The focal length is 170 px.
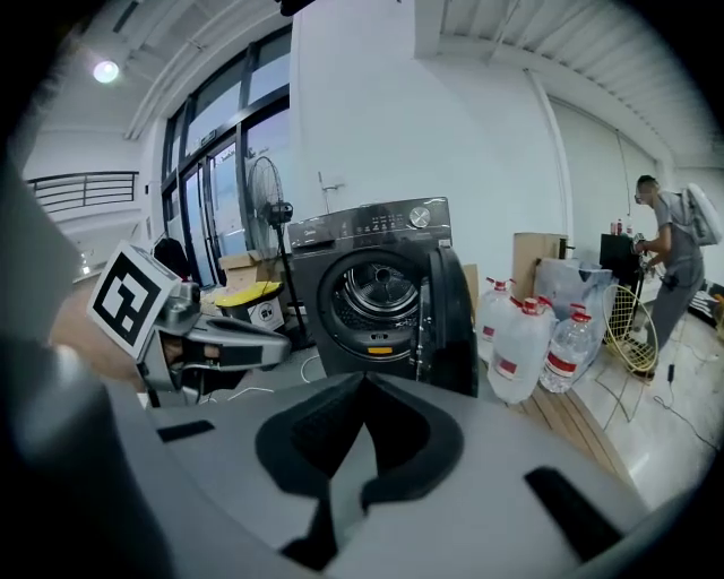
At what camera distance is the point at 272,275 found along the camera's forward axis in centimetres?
160.7

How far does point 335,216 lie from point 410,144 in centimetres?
105.7

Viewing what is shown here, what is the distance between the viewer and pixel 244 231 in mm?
1831

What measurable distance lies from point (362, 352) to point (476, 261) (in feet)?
3.69

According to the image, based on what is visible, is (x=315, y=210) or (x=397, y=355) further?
(x=315, y=210)

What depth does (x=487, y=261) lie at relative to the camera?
3.875ft

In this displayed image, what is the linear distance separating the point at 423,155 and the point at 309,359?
1.75 m

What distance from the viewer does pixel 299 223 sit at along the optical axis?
60.8cm

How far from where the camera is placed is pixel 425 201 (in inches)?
19.76

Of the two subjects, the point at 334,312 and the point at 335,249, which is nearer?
the point at 335,249

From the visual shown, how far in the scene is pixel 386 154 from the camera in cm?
109.3

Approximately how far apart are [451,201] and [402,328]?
102.0cm

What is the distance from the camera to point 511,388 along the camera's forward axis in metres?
0.62

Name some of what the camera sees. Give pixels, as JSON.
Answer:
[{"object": "person", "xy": [668, 243]}]

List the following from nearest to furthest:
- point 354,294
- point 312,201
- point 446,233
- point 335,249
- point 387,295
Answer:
point 446,233 < point 335,249 < point 354,294 < point 387,295 < point 312,201

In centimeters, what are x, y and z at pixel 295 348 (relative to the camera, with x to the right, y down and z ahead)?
(-56.2, 49.2, 130.1)

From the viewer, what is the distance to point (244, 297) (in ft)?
2.99

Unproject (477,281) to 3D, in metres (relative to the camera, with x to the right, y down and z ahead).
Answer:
(0.881, -0.061, 1.186)
